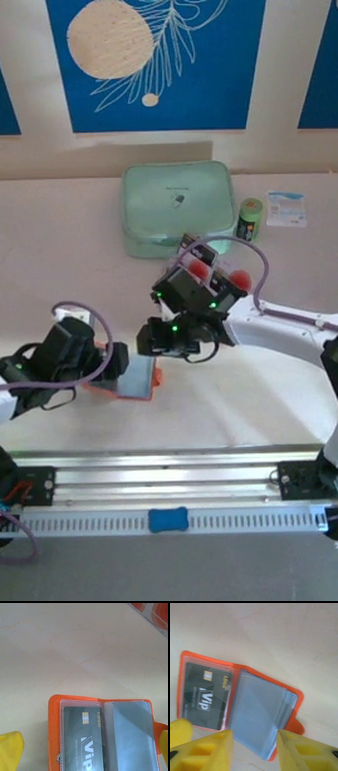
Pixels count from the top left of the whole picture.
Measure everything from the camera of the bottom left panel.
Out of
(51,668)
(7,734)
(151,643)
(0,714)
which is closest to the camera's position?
(7,734)

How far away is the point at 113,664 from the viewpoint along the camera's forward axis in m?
0.185

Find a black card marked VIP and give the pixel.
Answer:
(83, 739)

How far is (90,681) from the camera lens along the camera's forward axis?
0.172m

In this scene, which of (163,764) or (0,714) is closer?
(0,714)

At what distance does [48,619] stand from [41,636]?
0.088 feet

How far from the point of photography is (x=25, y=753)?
0.140 meters

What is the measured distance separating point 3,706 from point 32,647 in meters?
0.073

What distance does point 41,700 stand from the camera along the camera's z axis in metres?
0.154

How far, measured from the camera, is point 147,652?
0.204 meters

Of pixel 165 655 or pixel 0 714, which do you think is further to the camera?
pixel 165 655

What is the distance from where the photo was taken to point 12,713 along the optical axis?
5.69 inches

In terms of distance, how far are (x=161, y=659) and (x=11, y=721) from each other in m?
0.218

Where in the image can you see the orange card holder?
(55, 718)

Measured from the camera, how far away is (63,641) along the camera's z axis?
17.4 cm

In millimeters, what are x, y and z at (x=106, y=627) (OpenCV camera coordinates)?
(32, -85, 195)

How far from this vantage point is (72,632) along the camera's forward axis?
0.591ft

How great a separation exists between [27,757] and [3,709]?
0.054 meters

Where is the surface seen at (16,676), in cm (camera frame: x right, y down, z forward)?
(-7.4, -1.1, 15.3)
